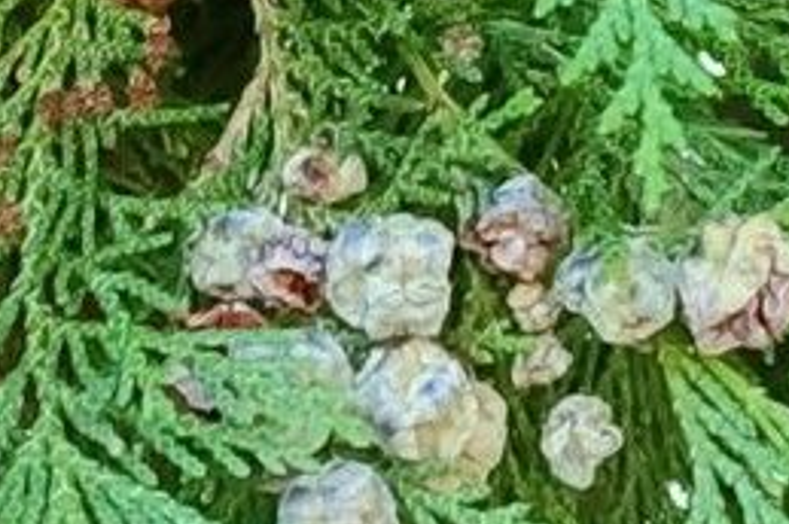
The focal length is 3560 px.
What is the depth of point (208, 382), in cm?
24.8
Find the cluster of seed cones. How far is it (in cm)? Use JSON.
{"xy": [418, 309], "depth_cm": 24.9}
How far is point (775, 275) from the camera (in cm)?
25.5
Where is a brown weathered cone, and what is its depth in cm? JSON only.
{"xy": [741, 284], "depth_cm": 25.5}
